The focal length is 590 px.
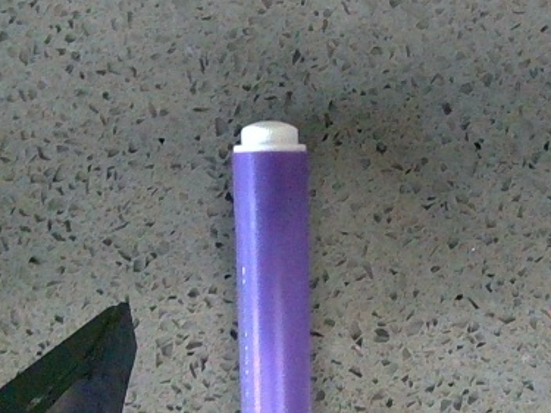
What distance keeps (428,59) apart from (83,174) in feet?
0.272

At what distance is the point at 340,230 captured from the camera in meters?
0.135

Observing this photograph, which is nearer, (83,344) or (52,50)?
(83,344)

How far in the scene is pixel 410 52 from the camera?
5.21 inches

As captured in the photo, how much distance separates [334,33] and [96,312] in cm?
8.4

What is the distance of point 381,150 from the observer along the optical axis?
0.134 metres

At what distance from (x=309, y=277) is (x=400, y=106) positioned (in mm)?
44

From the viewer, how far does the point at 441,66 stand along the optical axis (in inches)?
5.21

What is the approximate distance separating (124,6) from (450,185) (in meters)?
0.084

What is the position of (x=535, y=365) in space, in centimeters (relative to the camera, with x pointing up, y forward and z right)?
(-3.8, 13.6, 6.2)

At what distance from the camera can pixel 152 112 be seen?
0.134m

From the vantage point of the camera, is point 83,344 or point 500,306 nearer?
point 83,344

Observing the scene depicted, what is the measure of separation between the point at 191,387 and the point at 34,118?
2.80 inches

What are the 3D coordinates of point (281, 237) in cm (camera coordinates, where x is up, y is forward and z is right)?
(-0.6, 12.4, 0.1)

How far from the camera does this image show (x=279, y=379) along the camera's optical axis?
0.126 m

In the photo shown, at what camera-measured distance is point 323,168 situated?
5.28 inches

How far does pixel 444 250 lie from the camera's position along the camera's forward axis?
0.135 m

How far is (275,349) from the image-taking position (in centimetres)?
12.5

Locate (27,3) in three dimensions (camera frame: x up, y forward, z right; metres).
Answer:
(0.045, 0.134, -0.055)

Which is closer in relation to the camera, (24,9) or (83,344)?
(83,344)

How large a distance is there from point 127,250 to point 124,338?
4.1cm
